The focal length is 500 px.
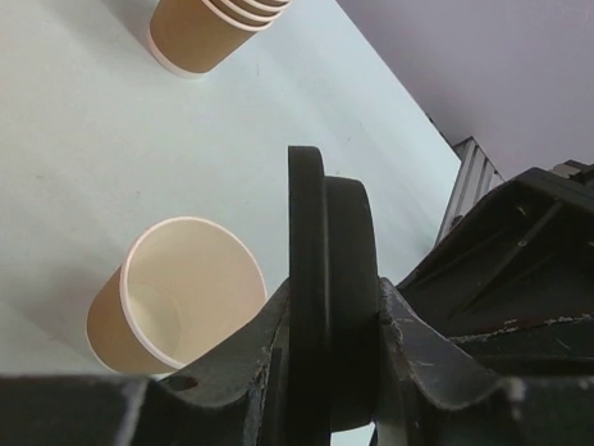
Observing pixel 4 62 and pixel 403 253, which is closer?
pixel 4 62

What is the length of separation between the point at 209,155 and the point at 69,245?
149mm

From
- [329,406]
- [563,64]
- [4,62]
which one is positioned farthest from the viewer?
[563,64]

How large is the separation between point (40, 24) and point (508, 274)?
1.279 ft

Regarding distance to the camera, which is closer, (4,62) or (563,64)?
(4,62)

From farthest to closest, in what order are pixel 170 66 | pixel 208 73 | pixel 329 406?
pixel 208 73, pixel 170 66, pixel 329 406

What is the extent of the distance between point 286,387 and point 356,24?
2.572ft

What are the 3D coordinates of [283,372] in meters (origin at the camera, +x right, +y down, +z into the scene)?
(-0.002, 0.029, 0.096)

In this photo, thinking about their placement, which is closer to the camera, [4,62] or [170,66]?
[4,62]

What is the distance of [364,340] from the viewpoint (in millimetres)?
116

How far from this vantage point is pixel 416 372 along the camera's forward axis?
7.8cm

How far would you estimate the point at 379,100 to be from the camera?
686mm

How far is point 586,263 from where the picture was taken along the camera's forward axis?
0.457 feet

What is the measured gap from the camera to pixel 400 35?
0.781 m

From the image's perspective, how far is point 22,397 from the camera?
0.116 ft

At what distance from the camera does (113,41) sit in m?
0.430

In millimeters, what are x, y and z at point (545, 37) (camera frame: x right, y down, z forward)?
(363, -270, 699)

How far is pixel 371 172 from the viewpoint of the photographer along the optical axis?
60.5 cm

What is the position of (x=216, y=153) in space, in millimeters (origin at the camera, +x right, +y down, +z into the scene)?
(-70, -62, 455)

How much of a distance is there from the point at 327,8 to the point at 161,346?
52.9cm

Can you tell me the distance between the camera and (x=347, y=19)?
717mm

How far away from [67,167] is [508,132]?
0.686 meters

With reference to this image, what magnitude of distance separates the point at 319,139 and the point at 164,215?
22.8 centimetres
